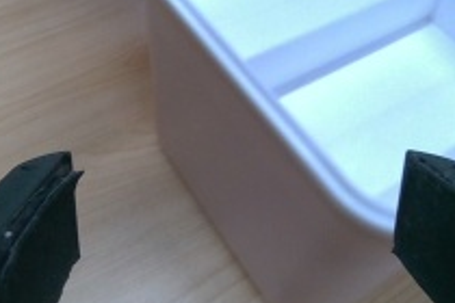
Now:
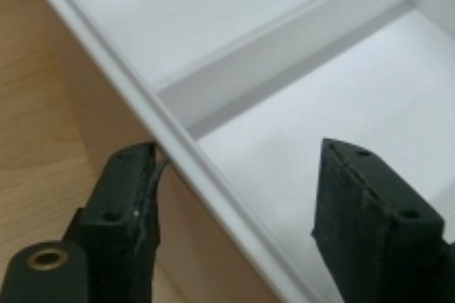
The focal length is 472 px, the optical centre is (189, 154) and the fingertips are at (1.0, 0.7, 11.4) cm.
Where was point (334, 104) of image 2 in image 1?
[362, 90]
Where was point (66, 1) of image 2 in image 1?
[180, 1]
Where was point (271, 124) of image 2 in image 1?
[315, 101]
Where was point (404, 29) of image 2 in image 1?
[421, 38]
